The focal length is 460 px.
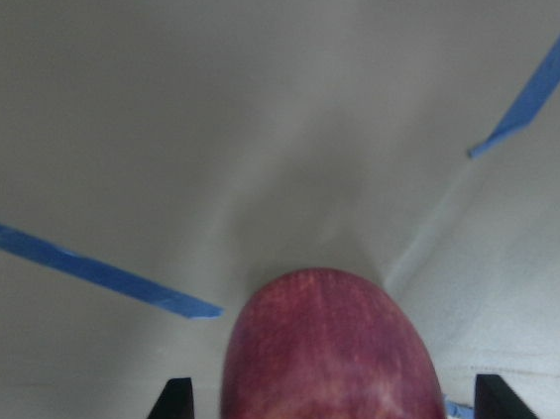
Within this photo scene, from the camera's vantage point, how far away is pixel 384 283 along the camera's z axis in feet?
0.585

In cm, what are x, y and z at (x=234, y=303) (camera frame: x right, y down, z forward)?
(-1.8, 3.7, 17.8)

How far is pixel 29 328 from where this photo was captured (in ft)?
0.582

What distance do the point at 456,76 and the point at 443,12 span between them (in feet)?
0.066

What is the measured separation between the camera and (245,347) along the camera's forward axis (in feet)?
0.501

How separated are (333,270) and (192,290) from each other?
54 mm

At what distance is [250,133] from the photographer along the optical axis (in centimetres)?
15.1

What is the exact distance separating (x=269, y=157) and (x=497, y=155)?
8.0 centimetres

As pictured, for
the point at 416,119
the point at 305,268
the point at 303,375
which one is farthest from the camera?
the point at 305,268

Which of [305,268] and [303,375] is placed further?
[305,268]

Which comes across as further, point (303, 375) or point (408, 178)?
point (408, 178)

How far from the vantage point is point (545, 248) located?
0.176m

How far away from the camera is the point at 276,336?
14.6cm

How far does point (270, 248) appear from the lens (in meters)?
0.169

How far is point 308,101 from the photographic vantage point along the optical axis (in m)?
0.148

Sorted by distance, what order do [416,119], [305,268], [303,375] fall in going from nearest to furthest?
1. [303,375]
2. [416,119]
3. [305,268]

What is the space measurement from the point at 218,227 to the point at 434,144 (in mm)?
80

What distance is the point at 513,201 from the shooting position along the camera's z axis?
16.7 cm

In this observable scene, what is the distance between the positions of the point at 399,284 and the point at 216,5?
0.389 ft

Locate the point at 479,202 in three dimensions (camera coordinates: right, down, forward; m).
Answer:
(0.073, -0.003, 0.166)

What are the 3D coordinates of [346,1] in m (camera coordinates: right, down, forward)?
(0.020, -0.062, 0.137)

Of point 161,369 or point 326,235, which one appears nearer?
point 326,235

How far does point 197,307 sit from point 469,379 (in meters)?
0.125
